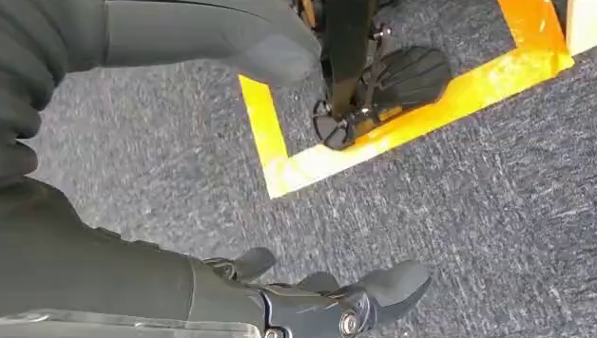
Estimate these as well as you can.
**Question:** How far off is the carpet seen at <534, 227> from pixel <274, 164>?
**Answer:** 44.3 cm

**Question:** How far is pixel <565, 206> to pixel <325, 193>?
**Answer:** 36.4 cm

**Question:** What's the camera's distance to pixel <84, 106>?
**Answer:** 104.6 cm

